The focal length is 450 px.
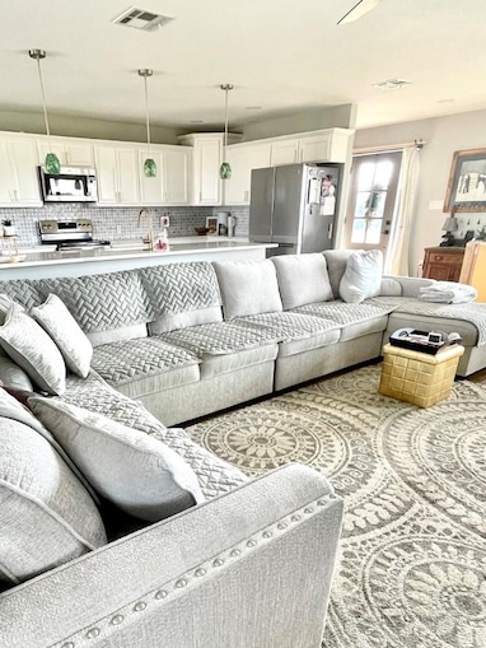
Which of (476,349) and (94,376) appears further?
(476,349)

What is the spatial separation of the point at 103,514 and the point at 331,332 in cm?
272

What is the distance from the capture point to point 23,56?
372 cm

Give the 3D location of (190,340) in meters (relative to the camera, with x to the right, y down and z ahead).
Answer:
(-0.36, 0.13, 2.94)

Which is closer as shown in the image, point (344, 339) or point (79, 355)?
point (79, 355)

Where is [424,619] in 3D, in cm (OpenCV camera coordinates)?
(61, 100, 142)

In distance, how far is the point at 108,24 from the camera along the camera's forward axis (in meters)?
3.18

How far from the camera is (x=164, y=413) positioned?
2.61m

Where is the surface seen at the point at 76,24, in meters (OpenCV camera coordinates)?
(-1.08, -1.84, 3.14)

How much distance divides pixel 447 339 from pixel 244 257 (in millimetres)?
2607

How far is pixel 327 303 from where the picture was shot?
13.7 feet

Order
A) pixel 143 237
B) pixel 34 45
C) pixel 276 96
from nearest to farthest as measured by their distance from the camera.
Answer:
pixel 34 45 < pixel 276 96 < pixel 143 237

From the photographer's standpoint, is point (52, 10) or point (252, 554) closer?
point (252, 554)

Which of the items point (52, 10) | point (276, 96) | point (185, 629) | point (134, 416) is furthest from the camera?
point (276, 96)

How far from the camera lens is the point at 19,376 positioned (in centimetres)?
197

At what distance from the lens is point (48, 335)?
2286mm

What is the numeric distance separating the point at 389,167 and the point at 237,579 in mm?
7826

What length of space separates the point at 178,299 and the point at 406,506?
78.3 inches

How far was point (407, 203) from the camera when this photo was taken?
7.50m

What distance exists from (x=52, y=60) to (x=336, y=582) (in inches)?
167

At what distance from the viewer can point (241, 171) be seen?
7277 mm

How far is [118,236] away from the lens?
7023 mm

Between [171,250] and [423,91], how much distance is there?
309 centimetres
